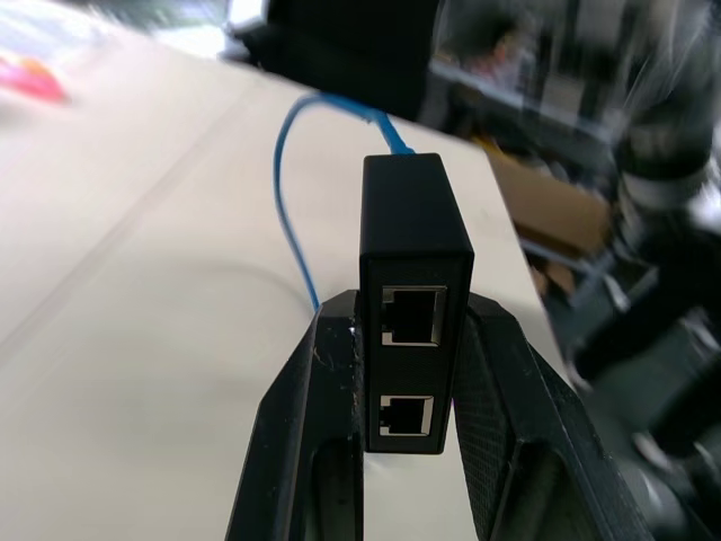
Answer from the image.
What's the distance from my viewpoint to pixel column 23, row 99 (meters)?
0.396
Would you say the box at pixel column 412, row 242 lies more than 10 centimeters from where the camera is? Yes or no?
No
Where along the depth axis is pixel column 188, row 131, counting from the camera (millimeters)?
460
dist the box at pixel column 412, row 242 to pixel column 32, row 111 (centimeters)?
45.8
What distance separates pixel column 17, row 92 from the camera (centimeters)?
39.9
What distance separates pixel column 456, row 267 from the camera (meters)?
0.077
